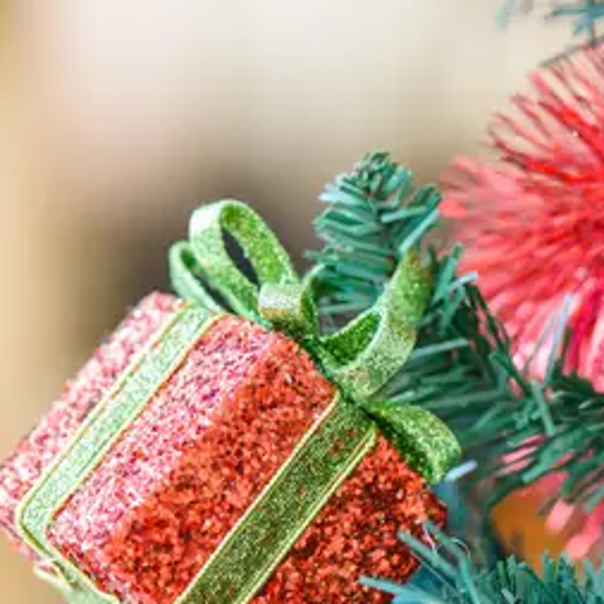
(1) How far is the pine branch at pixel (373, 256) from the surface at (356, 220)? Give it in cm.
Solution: 0.7 centimeters
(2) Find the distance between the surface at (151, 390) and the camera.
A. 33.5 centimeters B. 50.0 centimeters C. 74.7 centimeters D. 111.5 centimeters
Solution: A.
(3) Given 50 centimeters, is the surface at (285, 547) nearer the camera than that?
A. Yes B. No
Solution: A.
